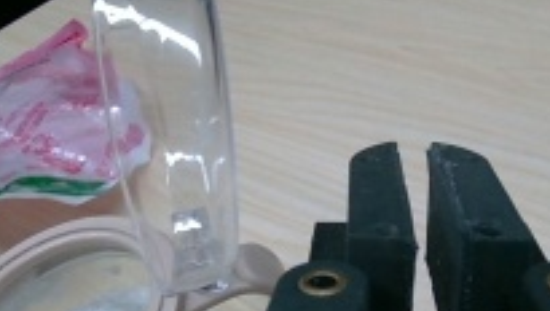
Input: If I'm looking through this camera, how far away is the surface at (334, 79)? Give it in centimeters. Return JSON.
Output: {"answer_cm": 39.0}
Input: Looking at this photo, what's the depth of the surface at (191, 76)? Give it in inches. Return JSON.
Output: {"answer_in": 4.7}
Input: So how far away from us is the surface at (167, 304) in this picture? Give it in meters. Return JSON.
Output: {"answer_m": 0.174}
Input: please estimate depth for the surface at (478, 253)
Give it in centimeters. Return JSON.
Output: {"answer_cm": 7.3}
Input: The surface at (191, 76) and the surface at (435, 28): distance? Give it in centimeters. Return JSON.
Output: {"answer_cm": 32.0}
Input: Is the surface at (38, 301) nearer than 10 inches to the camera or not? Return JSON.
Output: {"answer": true}
